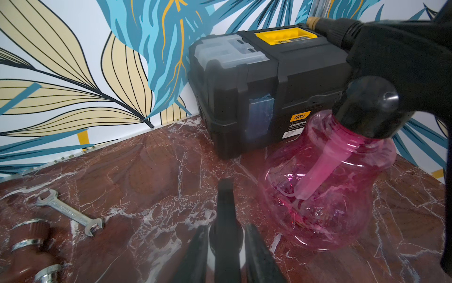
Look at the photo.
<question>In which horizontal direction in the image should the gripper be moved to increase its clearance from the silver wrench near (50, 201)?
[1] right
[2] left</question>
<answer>[1] right</answer>
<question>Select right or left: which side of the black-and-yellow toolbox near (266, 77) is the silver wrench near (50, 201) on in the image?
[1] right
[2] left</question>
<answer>[2] left</answer>
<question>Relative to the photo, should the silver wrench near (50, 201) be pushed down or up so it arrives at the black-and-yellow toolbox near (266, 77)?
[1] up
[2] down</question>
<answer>[1] up</answer>
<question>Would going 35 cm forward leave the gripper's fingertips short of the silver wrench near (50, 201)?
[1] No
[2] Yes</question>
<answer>[1] No</answer>
